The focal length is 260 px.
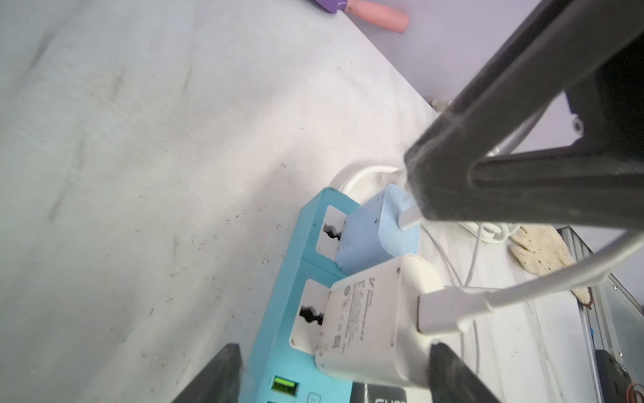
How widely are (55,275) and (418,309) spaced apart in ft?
0.54

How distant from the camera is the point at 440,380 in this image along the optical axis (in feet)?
0.28

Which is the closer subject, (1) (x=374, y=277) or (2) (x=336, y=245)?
(1) (x=374, y=277)

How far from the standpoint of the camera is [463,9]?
0.38m

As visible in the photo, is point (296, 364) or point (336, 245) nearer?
point (296, 364)

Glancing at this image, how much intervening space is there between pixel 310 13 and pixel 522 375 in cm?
45.2

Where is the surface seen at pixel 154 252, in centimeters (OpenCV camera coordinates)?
(-9.2, 2.7, 15.3)

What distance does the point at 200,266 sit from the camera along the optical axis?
6.30 inches

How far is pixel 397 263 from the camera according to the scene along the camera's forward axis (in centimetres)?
11.7

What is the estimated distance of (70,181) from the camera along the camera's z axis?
149mm

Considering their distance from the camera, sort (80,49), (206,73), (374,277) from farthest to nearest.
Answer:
(206,73) → (80,49) → (374,277)

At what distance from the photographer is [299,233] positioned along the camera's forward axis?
0.601 feet

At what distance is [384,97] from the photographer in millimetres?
347

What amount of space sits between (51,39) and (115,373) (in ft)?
0.62

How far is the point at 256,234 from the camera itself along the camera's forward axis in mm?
185

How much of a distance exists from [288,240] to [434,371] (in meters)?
0.13

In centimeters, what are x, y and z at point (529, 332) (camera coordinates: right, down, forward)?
(24.2, 14.3, 28.9)

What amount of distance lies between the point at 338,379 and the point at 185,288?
9.5 centimetres

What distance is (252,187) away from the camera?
19.9 centimetres

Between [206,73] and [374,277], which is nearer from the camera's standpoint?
[374,277]

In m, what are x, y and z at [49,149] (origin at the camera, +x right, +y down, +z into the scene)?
(-0.144, -0.025, 0.151)

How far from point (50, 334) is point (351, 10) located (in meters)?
0.43

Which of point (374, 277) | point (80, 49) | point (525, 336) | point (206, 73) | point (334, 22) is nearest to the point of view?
point (374, 277)
